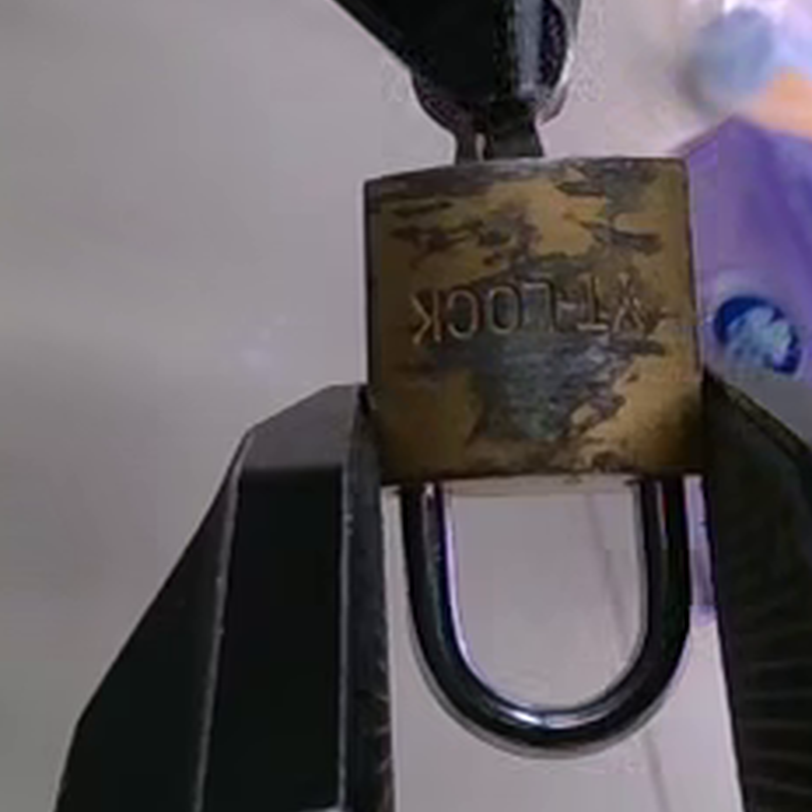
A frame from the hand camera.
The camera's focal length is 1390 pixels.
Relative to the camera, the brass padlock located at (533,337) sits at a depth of 10 centimeters.
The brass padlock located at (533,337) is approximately 2 centimeters in width.
